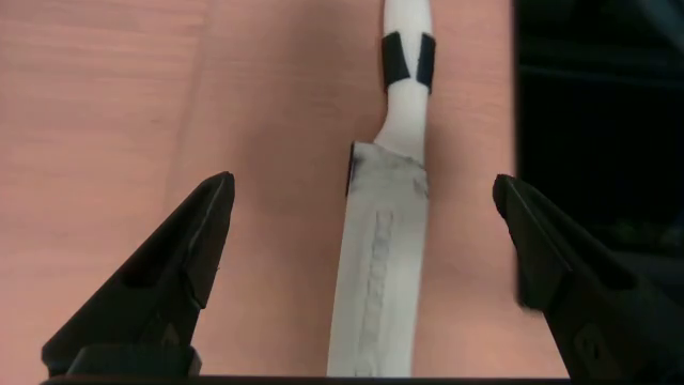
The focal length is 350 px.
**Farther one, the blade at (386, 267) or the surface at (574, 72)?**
The surface at (574, 72) is the farther one.

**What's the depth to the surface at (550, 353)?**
About 19.2cm from the camera.

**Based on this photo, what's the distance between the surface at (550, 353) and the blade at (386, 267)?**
approx 10.3cm

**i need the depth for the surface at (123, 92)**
The depth is 23.3cm.

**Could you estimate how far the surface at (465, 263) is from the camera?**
About 20.5cm.

